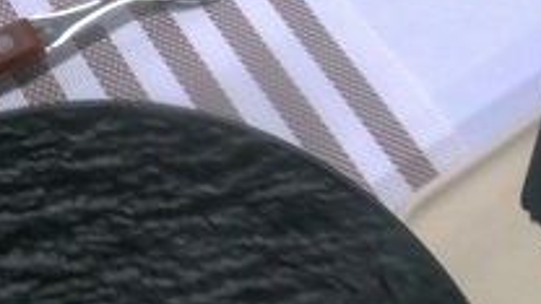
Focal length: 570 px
Question: What depth would a depth sensor at the camera report for the surface at (409, 146)?
A: 19.4 cm B: 11.3 cm C: 33.2 cm
Answer: A

Question: Please report the distance between the lens and the surface at (313, 185).
A: 15.6 cm B: 28.9 cm
Answer: A

Question: Let me know the depth of the surface at (326, 209).
A: 31.5 cm B: 15.6 cm C: 63.6 cm D: 7.7 cm
Answer: B

Question: If you stretched a string from the surface at (326, 209) straight to the surface at (110, 27), how long would it be?
A: 4.5 cm B: 3.1 cm C: 9.4 cm D: 6.5 cm
Answer: C

Question: For this image, determine the depth of the surface at (97, 263).
A: 55.4 cm B: 28.2 cm C: 108.7 cm D: 14.4 cm
Answer: D

Question: How far away from the viewer does the surface at (110, 27) sit?
A: 36.1 cm B: 70.7 cm C: 9.5 cm D: 18.5 cm
Answer: D

Question: Range to the surface at (420, 139)?
A: 19.6 cm B: 40.1 cm C: 82.4 cm D: 9.5 cm
Answer: A

Question: The surface at (474, 14) — depth?
A: 37.6 cm B: 22.1 cm C: 7.7 cm D: 13.0 cm
Answer: B

